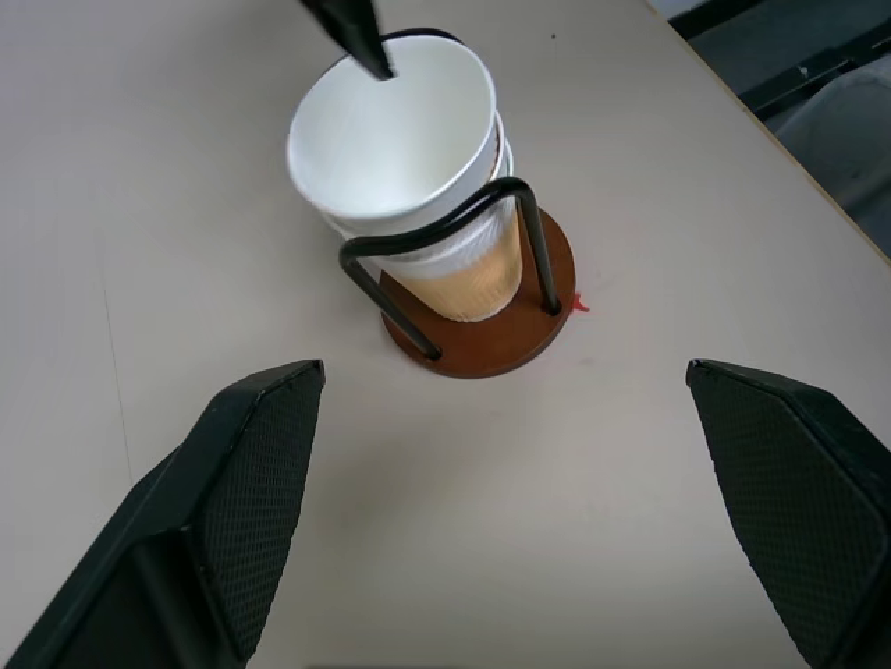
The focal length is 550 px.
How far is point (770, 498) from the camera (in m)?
0.077
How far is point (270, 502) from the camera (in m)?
0.076
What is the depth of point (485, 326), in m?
0.275
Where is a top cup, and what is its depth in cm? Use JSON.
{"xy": [384, 154], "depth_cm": 19.2}
